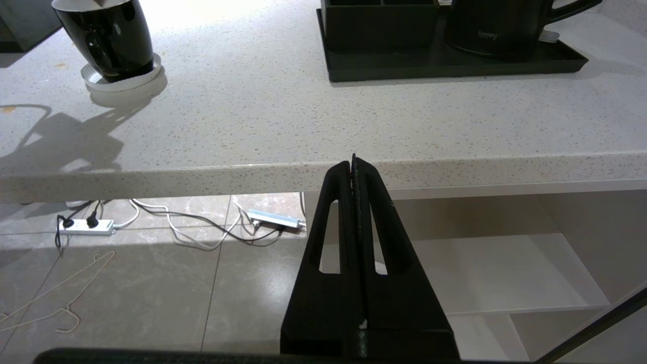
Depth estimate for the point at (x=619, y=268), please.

Approx. 22.9 inches

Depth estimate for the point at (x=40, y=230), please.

Approx. 53.0 inches

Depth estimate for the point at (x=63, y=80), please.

Approx. 16.7 inches

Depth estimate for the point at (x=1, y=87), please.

Approx. 16.1 inches

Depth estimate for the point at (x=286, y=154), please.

Approx. 12.5 inches

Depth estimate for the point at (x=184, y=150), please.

Approx. 12.7 inches

